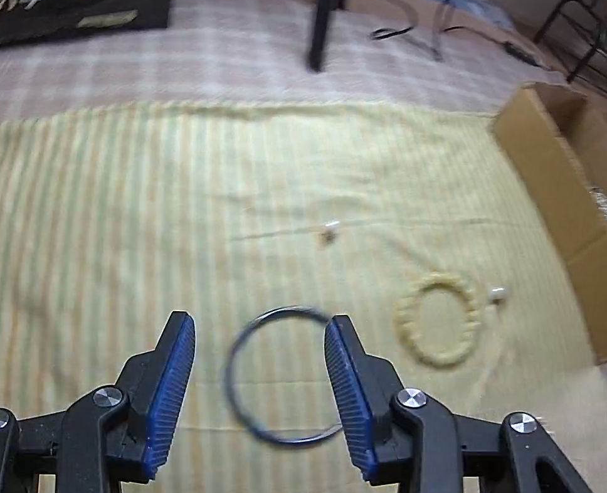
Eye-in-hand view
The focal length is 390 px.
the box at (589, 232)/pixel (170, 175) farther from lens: the box at (589, 232)
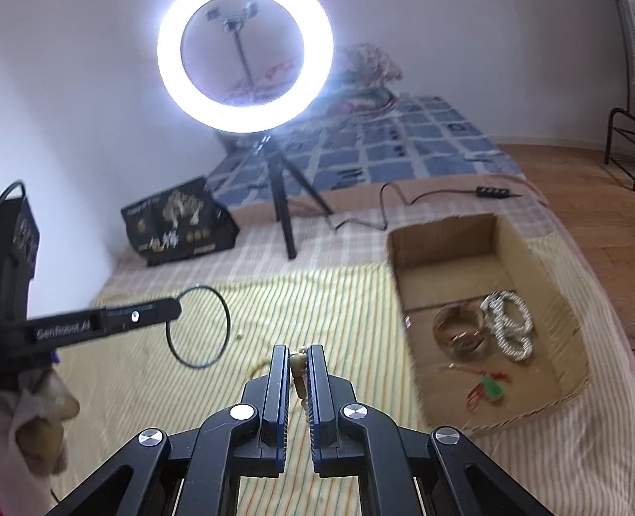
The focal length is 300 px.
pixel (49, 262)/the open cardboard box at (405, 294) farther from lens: pixel (49, 262)
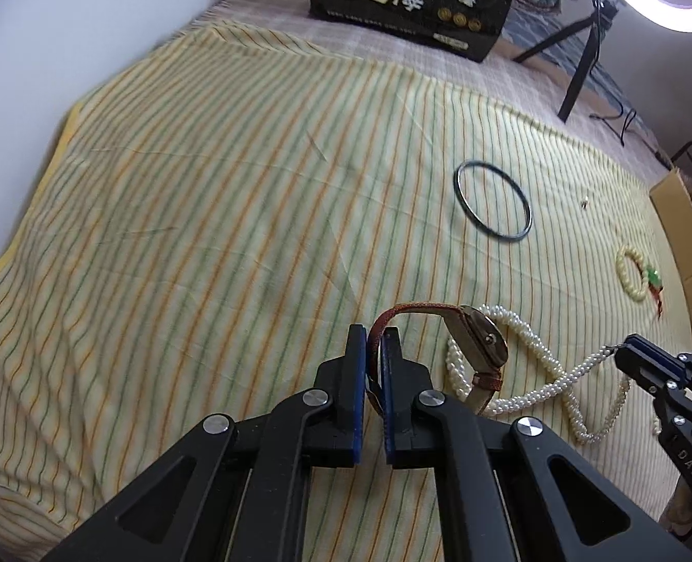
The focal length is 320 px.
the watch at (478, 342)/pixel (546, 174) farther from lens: pixel (546, 174)
